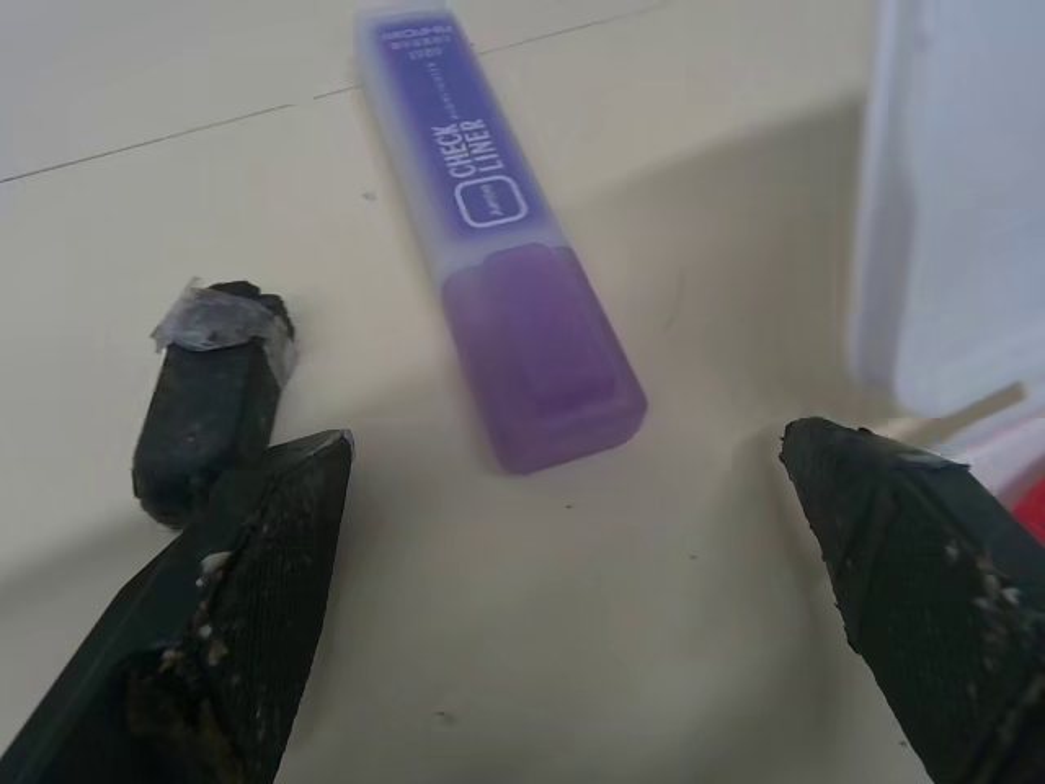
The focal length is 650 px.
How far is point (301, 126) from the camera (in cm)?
15.8
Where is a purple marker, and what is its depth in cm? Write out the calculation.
Position in the image: (498, 237)
Edge pixels: (425, 254), (548, 208)
Size in pixels = √((548 − 425)² + (254 − 208)²) = 131 px
Actual size ≈ 2.5 cm
Distance = focal length × actual size / size in pixels = 650 × 2.5 / 131 = 12.4 cm
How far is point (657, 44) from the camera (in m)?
0.180
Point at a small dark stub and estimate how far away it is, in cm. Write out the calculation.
Position in the image: (211, 399)
Edge pixels: (164, 525), (246, 282)
Size in pixels = √((246 − 164)² + (525 − 282)²) = 256 px
Actual size ≈ 4.2 cm
Distance = focal length × actual size / size in pixels = 650 × 4.2 / 256 = 10.7 cm
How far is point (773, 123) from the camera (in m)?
0.164
